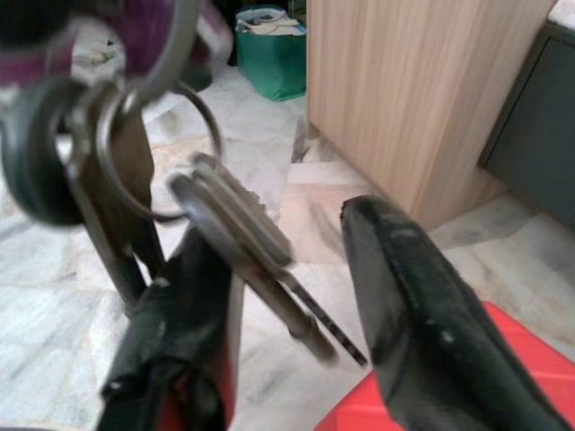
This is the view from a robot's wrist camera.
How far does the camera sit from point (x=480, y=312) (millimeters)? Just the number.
63

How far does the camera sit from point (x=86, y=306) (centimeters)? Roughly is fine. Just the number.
97

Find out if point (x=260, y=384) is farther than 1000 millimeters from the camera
no

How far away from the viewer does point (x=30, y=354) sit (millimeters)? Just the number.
895

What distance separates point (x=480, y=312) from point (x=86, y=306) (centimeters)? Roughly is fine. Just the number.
110

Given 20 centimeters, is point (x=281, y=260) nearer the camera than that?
yes

